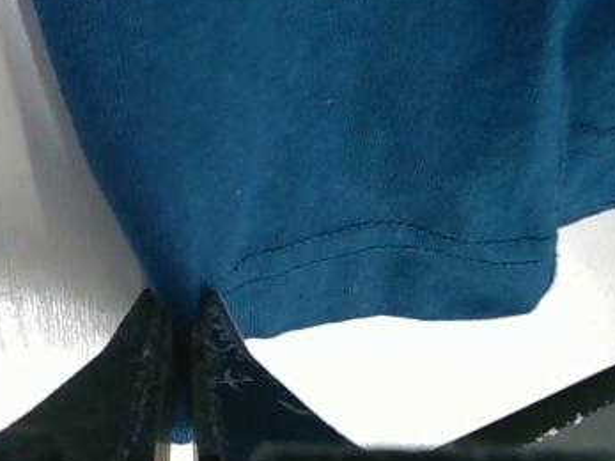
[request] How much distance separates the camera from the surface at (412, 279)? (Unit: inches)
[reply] 7.4 inches
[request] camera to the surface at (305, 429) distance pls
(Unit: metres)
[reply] 0.084 metres
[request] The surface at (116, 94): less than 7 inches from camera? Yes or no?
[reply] yes
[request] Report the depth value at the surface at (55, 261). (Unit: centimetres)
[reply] 13.1 centimetres
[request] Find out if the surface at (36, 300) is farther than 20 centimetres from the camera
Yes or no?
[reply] no
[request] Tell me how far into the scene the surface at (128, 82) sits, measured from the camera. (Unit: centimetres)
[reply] 11.8 centimetres
